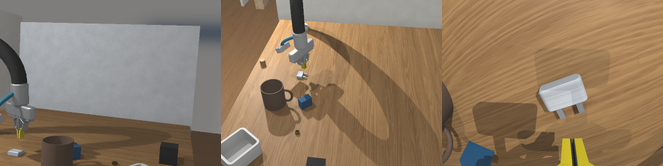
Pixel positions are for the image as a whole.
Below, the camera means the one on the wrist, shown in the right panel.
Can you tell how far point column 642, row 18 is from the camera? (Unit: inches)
Approximately 4.1 in.

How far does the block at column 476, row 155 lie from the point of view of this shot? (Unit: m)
That's 0.183 m.

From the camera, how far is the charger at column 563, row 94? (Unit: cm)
That's 12.7 cm.

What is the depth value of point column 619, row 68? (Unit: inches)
5.1 in from the camera.

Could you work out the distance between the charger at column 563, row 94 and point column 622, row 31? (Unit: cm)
They're about 8.2 cm apart.

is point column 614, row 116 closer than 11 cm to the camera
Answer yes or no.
No.

